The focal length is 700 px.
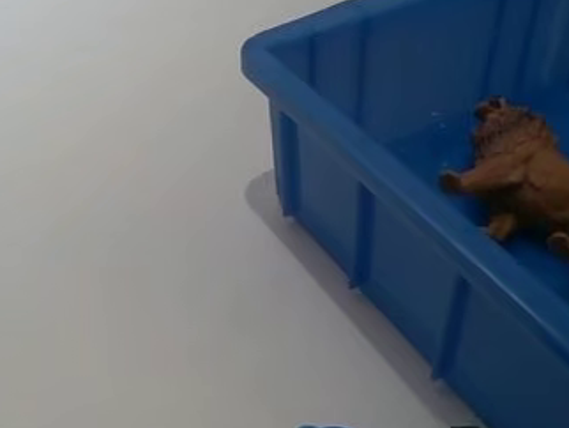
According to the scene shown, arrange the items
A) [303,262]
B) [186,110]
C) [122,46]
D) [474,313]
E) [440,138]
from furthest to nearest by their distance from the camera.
[122,46]
[186,110]
[440,138]
[303,262]
[474,313]

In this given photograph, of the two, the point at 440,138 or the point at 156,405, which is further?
the point at 440,138

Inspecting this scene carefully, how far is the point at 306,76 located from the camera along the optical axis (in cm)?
25.9

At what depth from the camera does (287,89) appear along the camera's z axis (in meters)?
0.22

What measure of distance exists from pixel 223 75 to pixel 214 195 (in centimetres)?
9.3

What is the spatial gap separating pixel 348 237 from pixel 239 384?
6.3 cm

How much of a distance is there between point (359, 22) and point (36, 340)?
0.16 m

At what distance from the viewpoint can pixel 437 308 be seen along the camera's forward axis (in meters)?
0.21

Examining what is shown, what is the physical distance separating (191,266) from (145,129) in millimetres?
91

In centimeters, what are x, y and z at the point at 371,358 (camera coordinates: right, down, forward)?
(3.0, 4.9, 23.7)

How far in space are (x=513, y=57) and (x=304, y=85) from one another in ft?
0.48

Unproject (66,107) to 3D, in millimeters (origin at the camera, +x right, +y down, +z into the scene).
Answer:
(-108, -53, 342)

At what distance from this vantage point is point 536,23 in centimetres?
31.8

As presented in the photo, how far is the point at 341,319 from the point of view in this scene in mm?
249

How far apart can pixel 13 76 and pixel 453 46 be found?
0.22 m

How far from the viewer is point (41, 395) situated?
22.8 cm

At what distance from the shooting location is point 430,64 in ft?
0.96

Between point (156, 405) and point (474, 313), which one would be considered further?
point (156, 405)

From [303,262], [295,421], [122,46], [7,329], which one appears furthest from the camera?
[122,46]

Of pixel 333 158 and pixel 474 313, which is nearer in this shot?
pixel 474 313

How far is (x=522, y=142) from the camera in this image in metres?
0.26

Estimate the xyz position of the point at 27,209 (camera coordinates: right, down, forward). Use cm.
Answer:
(-10.8, -0.2, 29.0)

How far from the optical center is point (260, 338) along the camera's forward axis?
0.24 m
